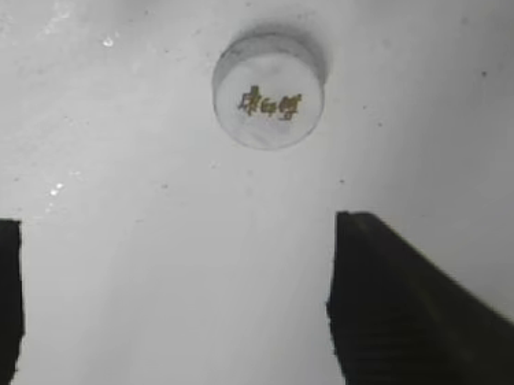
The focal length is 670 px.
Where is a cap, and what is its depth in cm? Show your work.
Position in the image: (269, 89)
Edge pixels: (268, 23), (268, 150)
Size in the image = 150 - 23 = 127 px
Physical size ≈ 3.3 cm
Depth = focal length · physical size / size in the image = 670 · 3.3 / 127 = 17.4 cm
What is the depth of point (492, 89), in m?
0.179
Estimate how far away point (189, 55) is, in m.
0.181
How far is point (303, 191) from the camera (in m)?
0.198
